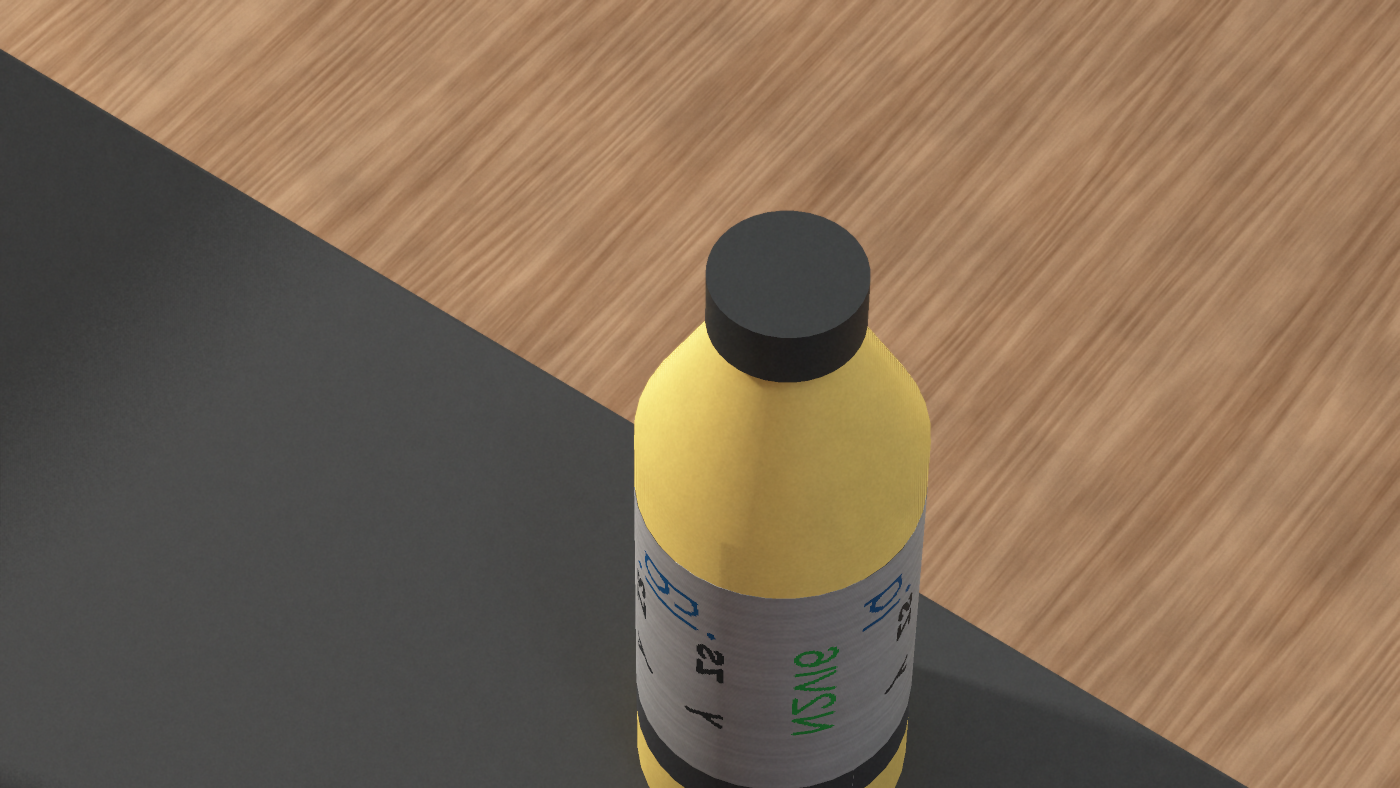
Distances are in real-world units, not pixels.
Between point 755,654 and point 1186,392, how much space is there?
1.332 meters

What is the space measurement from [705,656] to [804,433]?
0.213 ft

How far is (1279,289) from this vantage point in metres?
2.152

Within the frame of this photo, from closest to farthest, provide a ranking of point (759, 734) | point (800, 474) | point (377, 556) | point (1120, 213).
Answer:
point (800, 474), point (759, 734), point (377, 556), point (1120, 213)

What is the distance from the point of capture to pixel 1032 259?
2.163 metres

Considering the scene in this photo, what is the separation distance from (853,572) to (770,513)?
0.080 feet

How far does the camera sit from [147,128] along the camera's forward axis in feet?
7.269

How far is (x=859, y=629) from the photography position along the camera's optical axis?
80.0 cm

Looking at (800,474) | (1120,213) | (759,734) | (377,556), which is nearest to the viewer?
(800,474)

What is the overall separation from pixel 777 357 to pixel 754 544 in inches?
1.67

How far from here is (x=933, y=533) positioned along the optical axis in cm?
205.5

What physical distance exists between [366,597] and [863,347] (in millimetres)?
173

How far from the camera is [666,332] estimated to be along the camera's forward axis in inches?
83.94

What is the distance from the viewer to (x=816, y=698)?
813 mm

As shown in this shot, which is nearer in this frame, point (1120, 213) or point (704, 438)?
point (704, 438)

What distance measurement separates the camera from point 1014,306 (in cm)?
214.4

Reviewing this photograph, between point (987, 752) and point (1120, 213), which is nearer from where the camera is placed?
point (987, 752)

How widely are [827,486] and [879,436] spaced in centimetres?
1.4

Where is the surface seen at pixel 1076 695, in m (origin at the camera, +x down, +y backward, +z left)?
(0.064, -0.882, -0.080)

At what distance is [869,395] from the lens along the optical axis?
768 mm

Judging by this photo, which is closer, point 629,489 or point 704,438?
point 704,438

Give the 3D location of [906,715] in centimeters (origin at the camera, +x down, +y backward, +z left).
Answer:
(6.6, -85.3, -4.2)

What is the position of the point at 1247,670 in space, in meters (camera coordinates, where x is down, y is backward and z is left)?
(0.134, -2.006, -0.265)
